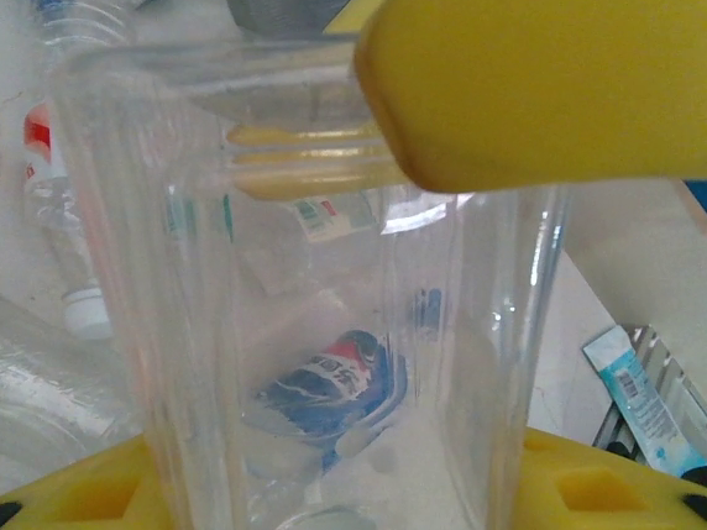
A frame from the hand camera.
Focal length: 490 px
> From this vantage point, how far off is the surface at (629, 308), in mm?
Roughly 641 mm from the viewpoint.
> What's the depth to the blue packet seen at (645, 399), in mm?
About 518 mm from the camera.
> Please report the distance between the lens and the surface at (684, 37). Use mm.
The surface at (684, 37) sits about 33 mm away.
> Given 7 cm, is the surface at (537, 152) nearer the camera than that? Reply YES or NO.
YES
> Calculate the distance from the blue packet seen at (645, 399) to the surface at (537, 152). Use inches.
Looks like 23.0 in.
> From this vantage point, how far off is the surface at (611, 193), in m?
About 0.600 m from the camera.
